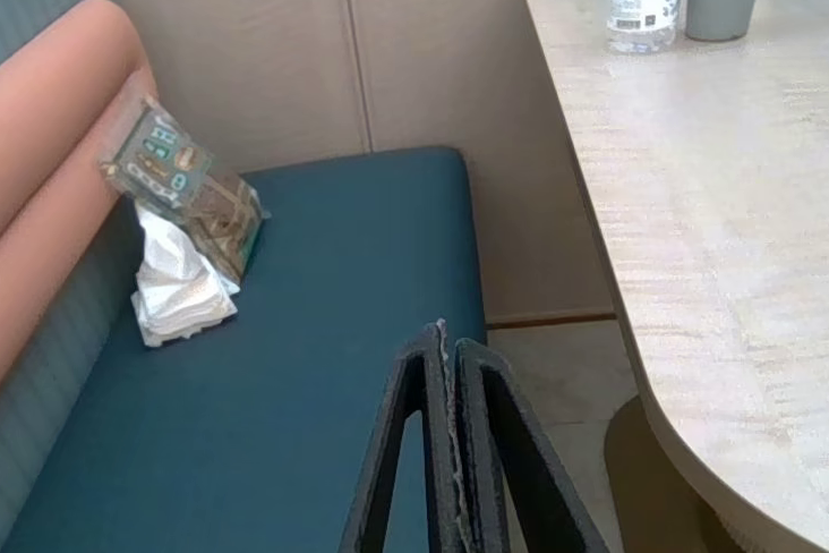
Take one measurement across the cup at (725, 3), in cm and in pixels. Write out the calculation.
Physical size ≈ 6.3 cm
Opposite edges: (687, 2), (753, 4)
Size in pixels = √((753 - 687)² + (4 - 2)²) = 66 px
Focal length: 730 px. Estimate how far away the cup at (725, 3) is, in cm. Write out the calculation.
Distance from the camera = focal length · physical size / size in pixels = 730 · 6.3 / 66 = 69.7 cm
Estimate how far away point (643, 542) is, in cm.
118.2
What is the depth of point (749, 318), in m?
0.409
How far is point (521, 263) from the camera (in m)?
1.641
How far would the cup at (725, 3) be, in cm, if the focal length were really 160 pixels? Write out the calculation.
Distance from the camera = focal length · physical size / size in pixels = 160 · 6.3 / 66 = 15.3 cm
